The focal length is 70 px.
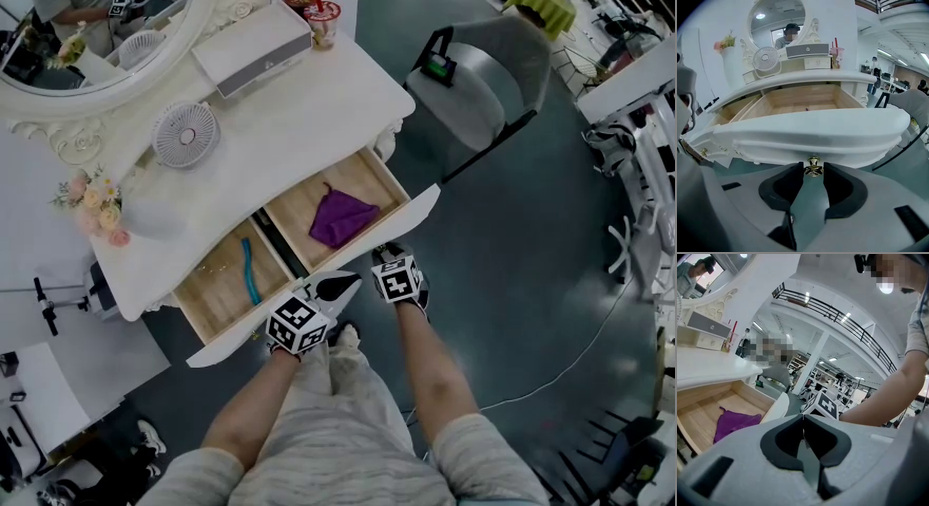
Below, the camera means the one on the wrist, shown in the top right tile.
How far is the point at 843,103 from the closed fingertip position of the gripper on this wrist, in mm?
229

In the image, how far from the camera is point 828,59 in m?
0.370

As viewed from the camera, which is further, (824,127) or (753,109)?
(753,109)

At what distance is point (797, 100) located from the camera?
13.85 inches

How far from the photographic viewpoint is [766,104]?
29.9cm

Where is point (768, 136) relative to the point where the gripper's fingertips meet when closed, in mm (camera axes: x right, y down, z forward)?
(-59, -38, 1)

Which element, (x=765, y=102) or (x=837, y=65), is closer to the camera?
(x=765, y=102)

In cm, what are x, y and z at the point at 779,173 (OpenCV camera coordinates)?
(-2.7, 5.0, 7.1)

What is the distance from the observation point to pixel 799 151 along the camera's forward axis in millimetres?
107

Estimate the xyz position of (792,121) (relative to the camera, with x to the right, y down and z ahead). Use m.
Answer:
(-0.014, -0.006, 0.101)

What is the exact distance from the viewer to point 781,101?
357 mm

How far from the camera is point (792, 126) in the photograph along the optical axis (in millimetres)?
99

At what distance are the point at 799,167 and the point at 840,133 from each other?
0.071 meters

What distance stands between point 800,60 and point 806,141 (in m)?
0.541

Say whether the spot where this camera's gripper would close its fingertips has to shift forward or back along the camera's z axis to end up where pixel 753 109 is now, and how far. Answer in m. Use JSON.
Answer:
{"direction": "forward", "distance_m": 0.114}

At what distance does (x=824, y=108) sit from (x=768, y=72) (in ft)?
1.262

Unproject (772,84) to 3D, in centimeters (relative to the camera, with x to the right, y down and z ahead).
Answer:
(-11.4, -15.0, 24.3)

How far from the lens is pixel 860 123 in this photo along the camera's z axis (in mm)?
83

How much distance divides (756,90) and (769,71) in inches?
7.89

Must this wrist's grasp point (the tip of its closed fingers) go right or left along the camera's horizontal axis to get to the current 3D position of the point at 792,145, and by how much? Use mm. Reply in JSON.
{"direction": "left", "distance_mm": 24}

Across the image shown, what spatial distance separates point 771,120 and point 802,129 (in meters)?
0.049

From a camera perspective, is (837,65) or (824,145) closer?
(824,145)

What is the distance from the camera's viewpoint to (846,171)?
66 millimetres

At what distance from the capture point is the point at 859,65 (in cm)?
211.1

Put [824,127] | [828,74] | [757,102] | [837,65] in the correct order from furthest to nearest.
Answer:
[837,65]
[757,102]
[828,74]
[824,127]

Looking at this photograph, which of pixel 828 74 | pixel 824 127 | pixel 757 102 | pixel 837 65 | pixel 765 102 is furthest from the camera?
pixel 837 65

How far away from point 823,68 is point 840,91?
0.299 meters
